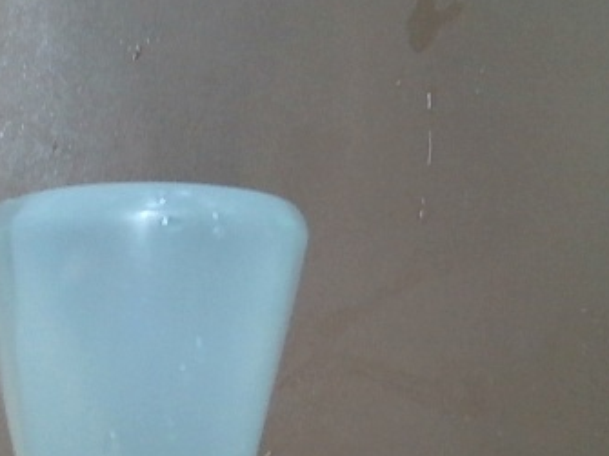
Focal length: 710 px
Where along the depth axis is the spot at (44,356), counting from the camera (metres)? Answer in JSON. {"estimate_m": 0.115}
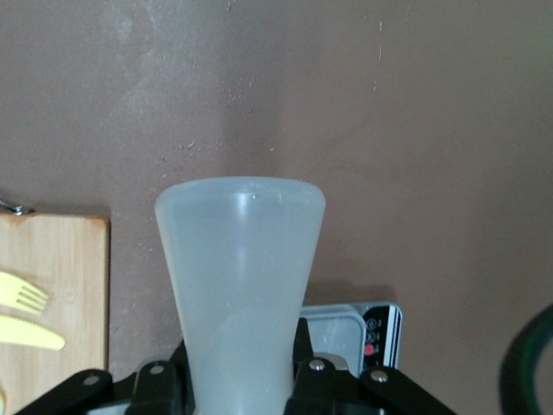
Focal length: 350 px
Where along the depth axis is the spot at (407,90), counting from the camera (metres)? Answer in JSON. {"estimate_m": 0.365}
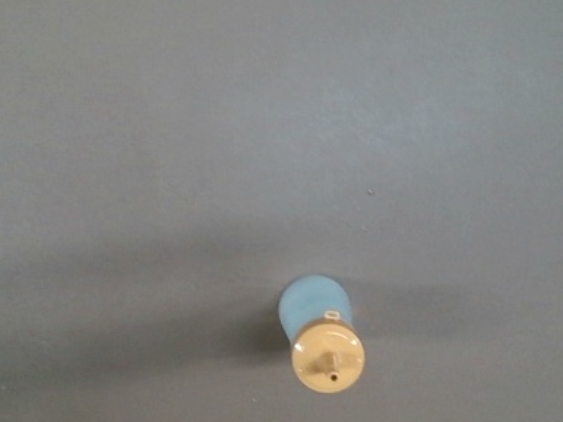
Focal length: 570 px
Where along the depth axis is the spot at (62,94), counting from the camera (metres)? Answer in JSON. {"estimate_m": 0.551}
